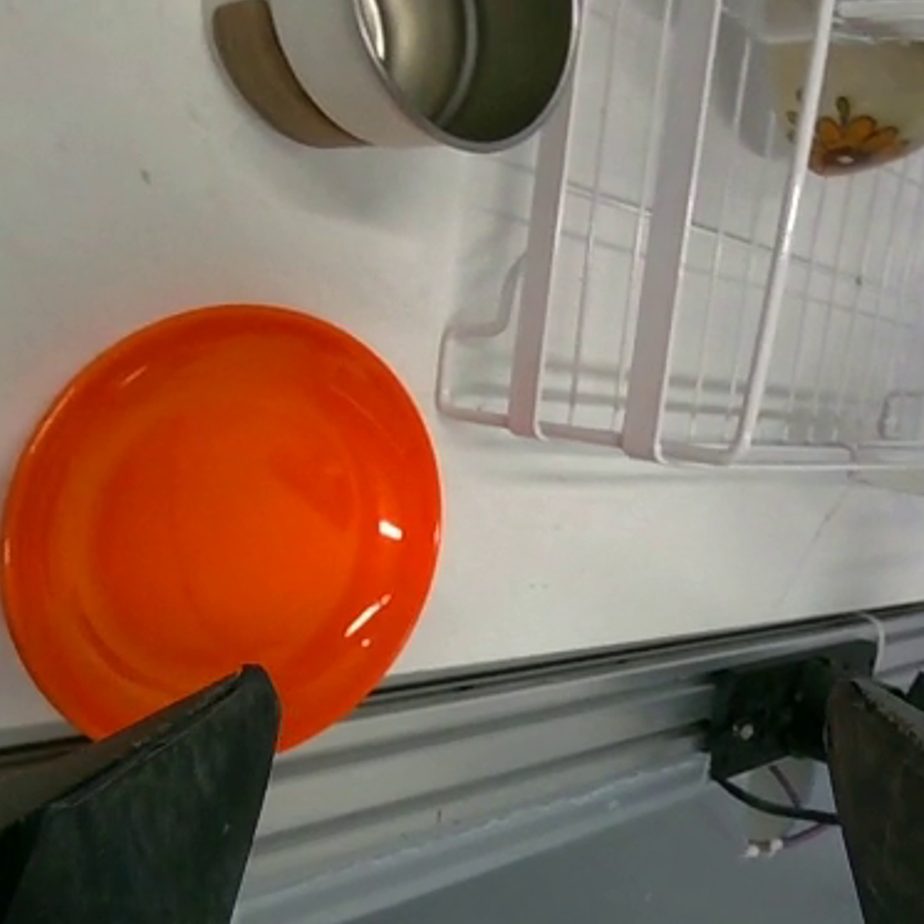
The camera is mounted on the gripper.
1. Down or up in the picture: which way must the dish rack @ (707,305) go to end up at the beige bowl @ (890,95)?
up
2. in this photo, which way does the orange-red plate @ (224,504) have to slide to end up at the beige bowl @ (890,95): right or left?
right
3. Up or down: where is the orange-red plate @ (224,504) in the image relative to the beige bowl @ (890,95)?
down
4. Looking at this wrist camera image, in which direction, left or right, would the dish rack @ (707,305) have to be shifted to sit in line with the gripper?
left
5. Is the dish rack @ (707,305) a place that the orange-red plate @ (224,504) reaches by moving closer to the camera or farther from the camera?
farther
